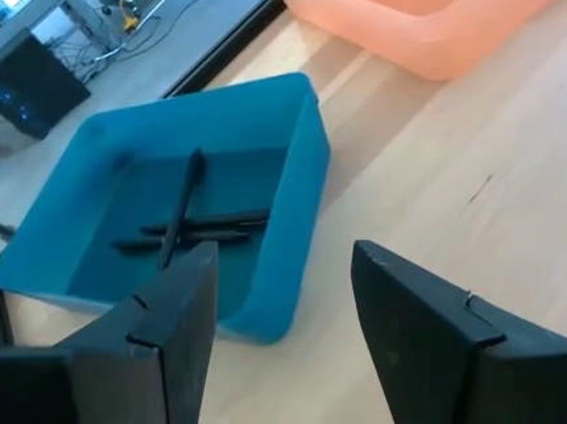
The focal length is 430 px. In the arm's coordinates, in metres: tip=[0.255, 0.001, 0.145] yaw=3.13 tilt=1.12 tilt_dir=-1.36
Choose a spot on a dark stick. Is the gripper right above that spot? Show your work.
Dark stick: pixel (194, 173)
Where the gripper would land: (393, 416)
Error right in the image ≈ -0.134 m
Error up in the image ≈ 0.219 m
Image right, in the arm's axes = (cos(yaw), sin(yaw)) = (cos(3.13), sin(3.13)) = (-1.000, 0.012)
Image up, in the arm's axes = (-sin(yaw), cos(yaw)) = (-0.012, -1.000)
Move = error right * image right + error up * image up = -0.134 * (-1.000, 0.012) + 0.219 * (-0.012, -1.000) = (0.131, -0.221) m
Target = tip + move = (0.255, 0.001) + (0.131, -0.221) = (0.386, -0.220) m
Length of the move = sqrt(0.131^2 + (-0.221)^2) = 0.257 m
Lined up (within 0.02 m)? 0.257 >= 0.02, so no
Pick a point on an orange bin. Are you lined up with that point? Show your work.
Orange bin: pixel (464, 1)
Where the gripper would land: (393, 416)
Error right in the image ≈ 0.108 m
Error up in the image ≈ 0.216 m
Image right, in the arm's axes = (cos(yaw), sin(yaw)) = (cos(3.13), sin(3.13)) = (-1.000, 0.012)
Image up, in the arm's axes = (-sin(yaw), cos(yaw)) = (-0.012, -1.000)
Move = error right * image right + error up * image up = 0.108 * (-1.000, 0.012) + 0.216 * (-0.012, -1.000) = (-0.111, -0.215) m
Target = tip + move = (0.255, 0.001) + (-0.111, -0.215) = (0.144, -0.214) m
Length of the move = sqrt((-0.111)^2 + (-0.215)^2) = 0.242 m
Lined up (within 0.02 m)? 0.242 >= 0.02, so no
